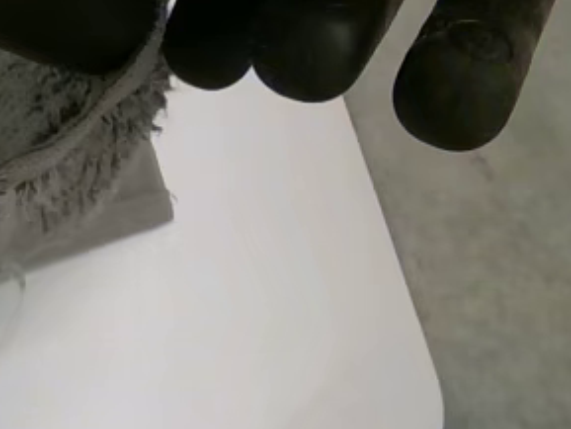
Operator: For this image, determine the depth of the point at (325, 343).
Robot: approximately 0.620 metres
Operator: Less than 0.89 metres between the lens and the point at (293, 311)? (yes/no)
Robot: yes
